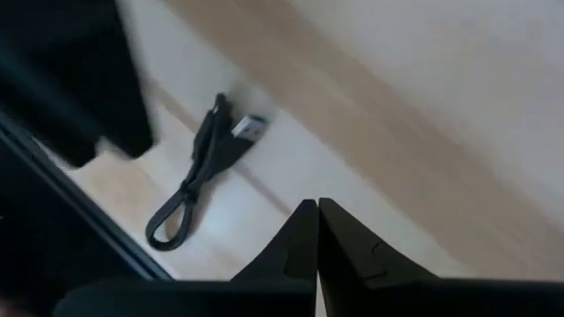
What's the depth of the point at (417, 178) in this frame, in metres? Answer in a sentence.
The point at (417, 178) has a depth from the camera of 0.144 m.

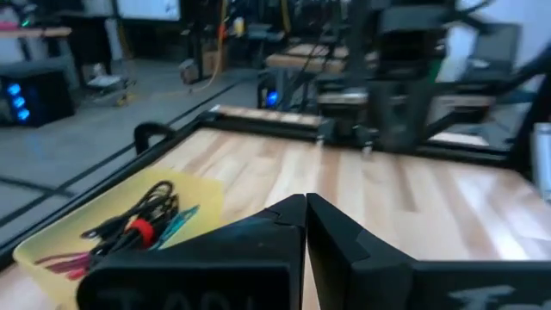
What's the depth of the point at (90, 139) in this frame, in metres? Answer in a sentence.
The point at (90, 139) has a depth from the camera of 2.614 m.

